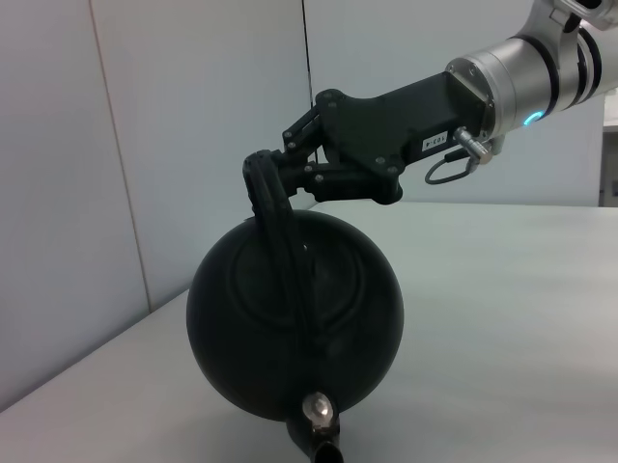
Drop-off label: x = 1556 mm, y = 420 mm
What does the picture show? A robot arm with a black gripper at the handle of a rounded black kettle-like object above a white surface.
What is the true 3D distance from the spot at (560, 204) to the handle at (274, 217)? roughly 24.2 inches
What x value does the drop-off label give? 1556 mm
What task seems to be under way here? Handling a black kettle
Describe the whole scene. A silver and black robot arm reaches in from the upper right, its black gripper at the handle of a round black kettle-like object. The object is over a plain white surface, with pale grey panels behind it. A small blue light glows on the arm.
